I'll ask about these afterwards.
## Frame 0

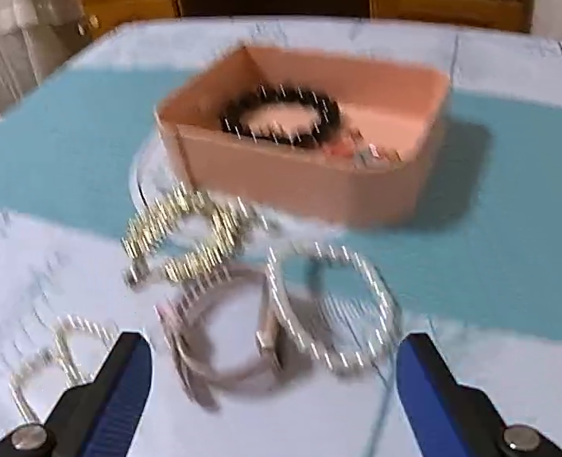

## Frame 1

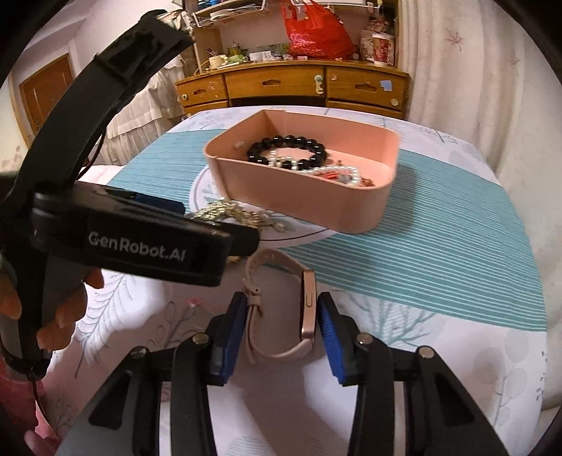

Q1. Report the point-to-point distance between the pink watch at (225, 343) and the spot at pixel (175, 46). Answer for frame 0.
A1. 40.9 centimeters

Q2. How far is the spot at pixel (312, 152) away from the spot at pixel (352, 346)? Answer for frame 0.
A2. 15.2 centimeters

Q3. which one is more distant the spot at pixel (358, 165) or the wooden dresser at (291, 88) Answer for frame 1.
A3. the wooden dresser at (291, 88)

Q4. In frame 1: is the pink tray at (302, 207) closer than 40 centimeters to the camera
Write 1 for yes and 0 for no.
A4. 1

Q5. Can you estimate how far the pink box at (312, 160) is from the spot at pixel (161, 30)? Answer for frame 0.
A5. 42.4 centimeters

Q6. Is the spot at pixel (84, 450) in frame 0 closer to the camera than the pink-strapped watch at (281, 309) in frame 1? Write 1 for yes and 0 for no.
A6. 1

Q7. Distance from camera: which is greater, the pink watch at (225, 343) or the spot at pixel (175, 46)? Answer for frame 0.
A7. the spot at pixel (175, 46)

